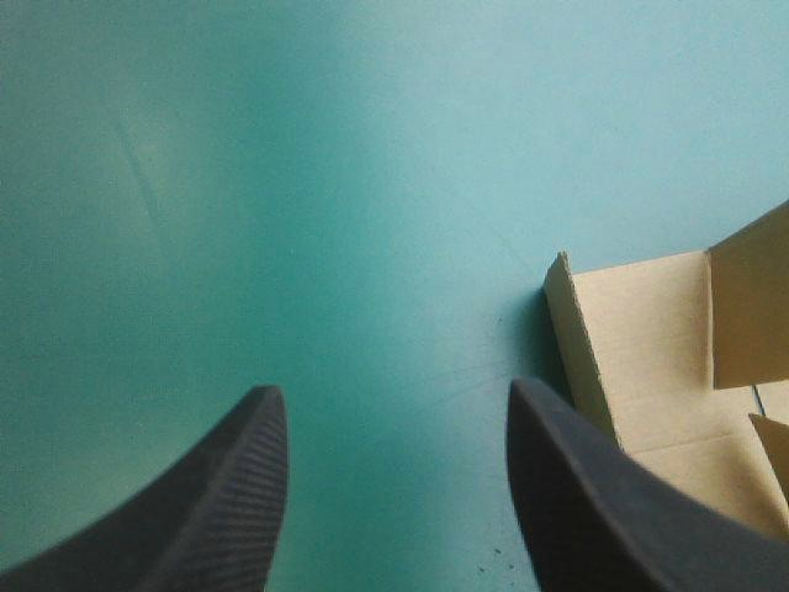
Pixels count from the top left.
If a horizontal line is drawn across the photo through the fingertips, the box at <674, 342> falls above it.
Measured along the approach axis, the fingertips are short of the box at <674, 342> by 0.232 m.
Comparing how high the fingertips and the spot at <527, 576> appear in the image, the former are higher.
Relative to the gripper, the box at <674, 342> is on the right.
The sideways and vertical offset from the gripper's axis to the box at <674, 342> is 0.175 m to the right and 0.105 m down.
